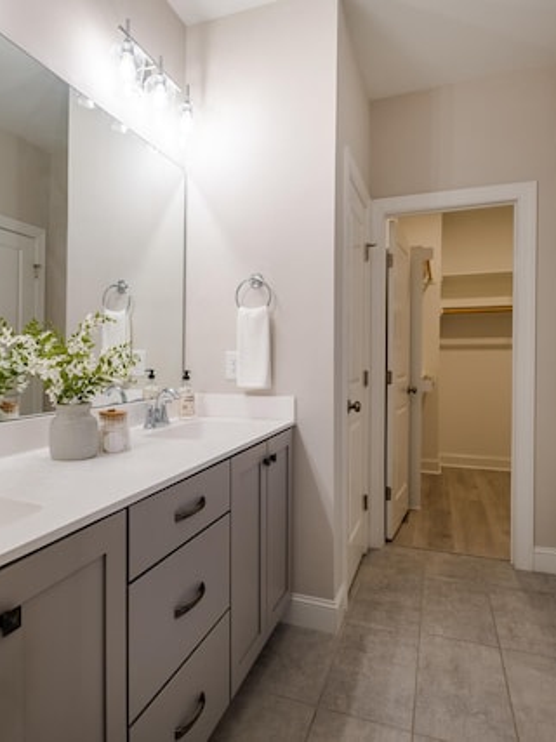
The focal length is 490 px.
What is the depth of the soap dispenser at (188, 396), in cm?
223.4
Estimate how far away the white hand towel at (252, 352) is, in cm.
214.5
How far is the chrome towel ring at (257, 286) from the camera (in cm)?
220.6
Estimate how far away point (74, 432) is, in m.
1.402
